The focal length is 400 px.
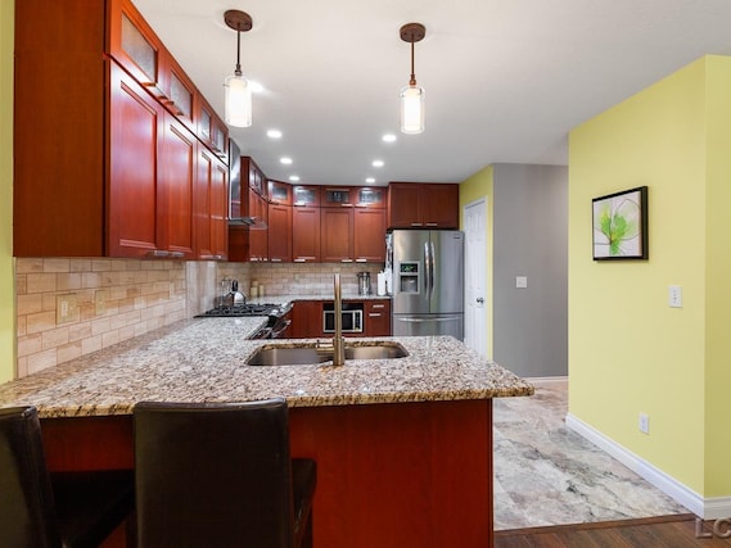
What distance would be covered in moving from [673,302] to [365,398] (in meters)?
1.94

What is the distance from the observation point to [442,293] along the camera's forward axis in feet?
16.0

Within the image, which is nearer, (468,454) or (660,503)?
(468,454)

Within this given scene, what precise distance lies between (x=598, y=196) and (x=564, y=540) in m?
2.14

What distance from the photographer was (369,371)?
145 centimetres

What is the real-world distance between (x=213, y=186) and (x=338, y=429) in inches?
78.9

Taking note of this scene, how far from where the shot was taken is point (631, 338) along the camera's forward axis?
245 cm

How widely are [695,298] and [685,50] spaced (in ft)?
4.07

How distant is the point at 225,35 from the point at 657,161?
2414 millimetres

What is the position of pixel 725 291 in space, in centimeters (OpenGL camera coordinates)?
(182, -9, -196)

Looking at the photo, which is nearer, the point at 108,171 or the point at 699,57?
the point at 108,171

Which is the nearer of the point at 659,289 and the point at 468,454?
the point at 468,454

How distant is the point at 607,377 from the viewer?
2.67 metres

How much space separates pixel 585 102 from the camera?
2.54m

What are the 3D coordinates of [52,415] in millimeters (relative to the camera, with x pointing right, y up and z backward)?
(-878, -396, -1134)

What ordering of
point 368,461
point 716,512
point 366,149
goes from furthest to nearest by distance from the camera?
point 366,149 → point 716,512 → point 368,461

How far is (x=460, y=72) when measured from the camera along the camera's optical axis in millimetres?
2162

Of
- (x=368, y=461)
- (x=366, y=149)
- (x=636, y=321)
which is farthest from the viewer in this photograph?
(x=366, y=149)

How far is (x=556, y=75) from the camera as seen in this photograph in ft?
7.17

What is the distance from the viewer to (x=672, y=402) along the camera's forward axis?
215cm

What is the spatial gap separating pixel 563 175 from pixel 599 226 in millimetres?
1742

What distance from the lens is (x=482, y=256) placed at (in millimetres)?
4402

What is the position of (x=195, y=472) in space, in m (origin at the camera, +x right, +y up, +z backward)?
(-0.39, -0.46, -0.93)
